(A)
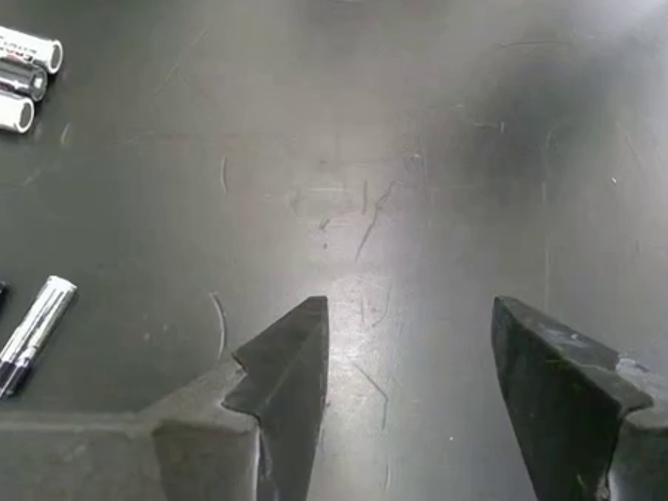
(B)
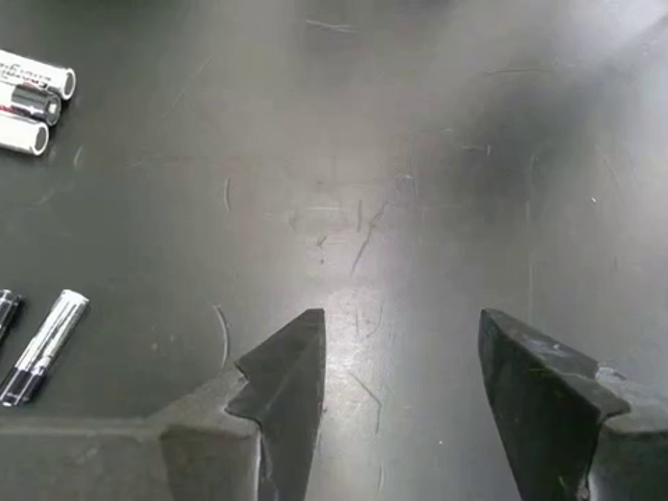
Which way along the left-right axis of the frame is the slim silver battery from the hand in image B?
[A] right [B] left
B
